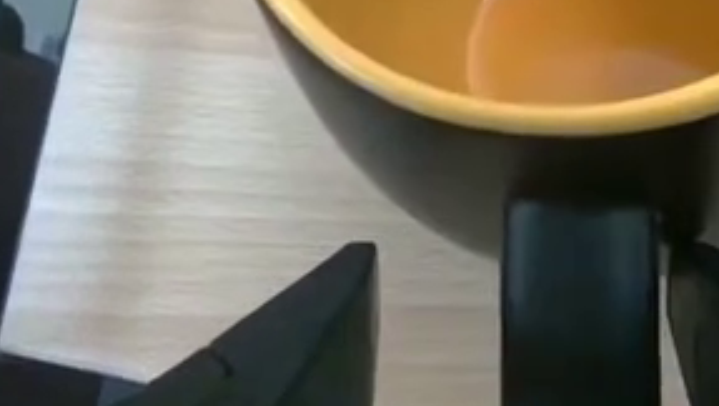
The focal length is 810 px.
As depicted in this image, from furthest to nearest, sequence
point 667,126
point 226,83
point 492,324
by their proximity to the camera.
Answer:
1. point 226,83
2. point 492,324
3. point 667,126

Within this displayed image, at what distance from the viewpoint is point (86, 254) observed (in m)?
0.222

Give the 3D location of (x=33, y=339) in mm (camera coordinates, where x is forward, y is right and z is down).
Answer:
(224, -83, 35)

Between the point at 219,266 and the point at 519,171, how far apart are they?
0.426 ft

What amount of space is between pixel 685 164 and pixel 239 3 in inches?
6.01

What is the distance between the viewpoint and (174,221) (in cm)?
21.4

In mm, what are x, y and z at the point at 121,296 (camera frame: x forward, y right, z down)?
(217, -60, 23)

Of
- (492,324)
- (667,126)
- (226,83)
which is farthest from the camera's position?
(226,83)

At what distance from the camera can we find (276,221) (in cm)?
20.5

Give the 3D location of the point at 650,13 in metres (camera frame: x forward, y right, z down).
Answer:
(0.145, 0.054, -0.035)

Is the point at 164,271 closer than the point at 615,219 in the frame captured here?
No

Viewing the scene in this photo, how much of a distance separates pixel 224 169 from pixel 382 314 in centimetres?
5.5

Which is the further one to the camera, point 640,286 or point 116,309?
point 116,309

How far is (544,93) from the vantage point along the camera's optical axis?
147 millimetres

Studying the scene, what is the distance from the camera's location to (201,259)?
0.210m

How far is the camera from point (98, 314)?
8.61 inches

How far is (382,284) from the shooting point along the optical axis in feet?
0.634

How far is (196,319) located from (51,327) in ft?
0.137

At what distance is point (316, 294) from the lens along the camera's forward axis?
0.295ft

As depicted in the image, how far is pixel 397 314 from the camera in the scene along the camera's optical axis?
0.192 metres

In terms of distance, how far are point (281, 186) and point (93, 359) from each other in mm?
66

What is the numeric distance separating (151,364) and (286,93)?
0.075 metres

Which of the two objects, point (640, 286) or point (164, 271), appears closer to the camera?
point (640, 286)
